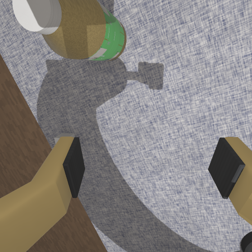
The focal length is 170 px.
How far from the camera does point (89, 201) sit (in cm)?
38.9

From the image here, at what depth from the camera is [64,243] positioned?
1.690 m

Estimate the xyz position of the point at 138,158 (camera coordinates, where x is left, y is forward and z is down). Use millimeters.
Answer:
(-24, 324, 62)

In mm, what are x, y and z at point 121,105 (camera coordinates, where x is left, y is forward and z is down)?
(7, 296, -36)

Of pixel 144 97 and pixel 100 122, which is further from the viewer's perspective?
pixel 100 122

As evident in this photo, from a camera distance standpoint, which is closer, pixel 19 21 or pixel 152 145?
pixel 19 21

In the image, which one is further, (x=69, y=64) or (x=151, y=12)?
(x=69, y=64)

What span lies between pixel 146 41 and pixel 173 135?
0.156m

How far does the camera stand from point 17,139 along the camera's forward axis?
1370 millimetres

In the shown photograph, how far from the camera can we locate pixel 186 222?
0.348 m

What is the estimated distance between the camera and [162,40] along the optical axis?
0.818 ft

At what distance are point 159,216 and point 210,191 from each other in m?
0.120

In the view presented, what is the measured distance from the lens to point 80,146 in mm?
84

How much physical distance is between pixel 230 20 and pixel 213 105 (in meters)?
0.114

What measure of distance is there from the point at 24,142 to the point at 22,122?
0.167m

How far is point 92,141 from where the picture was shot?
1.094ft

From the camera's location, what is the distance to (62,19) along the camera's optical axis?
5.19 inches
